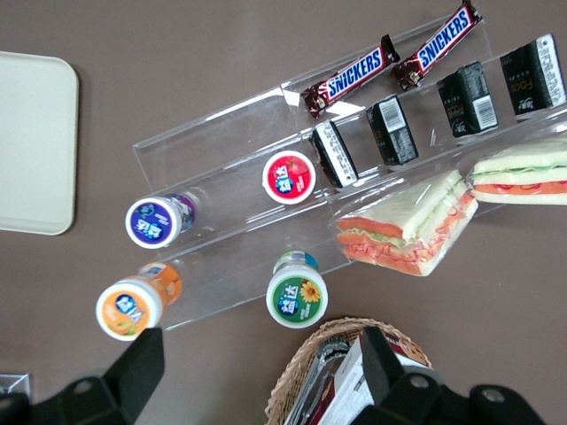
Were this image turned on its side clockwise, would the green gum seen at x=298, y=294 be shown above or below the orange-lidded bottle seen at x=133, y=305?
1. above
2. below
2.
With scissors working down from the picture's top, which of the red-lidded bottle seen at x=290, y=177 or the orange-lidded bottle seen at x=133, y=305 do they reach first?
1. the red-lidded bottle
2. the orange-lidded bottle
1.
Would moving the red-lidded bottle seen at x=290, y=177 a bit to the left, as the camera sees it, bring it sideways closer to the orange-lidded bottle seen at x=133, y=305?
1. no
2. yes
2.
Would the blue-lidded bottle seen at x=157, y=220 be cut away before the middle if you cropped the photo bit by bit from its left side?
1. yes
2. no
1.
Scanning the image from left to right, is the green gum seen at x=298, y=294 passed before the blue-lidded bottle seen at x=157, y=220?
1. yes
2. no
2.
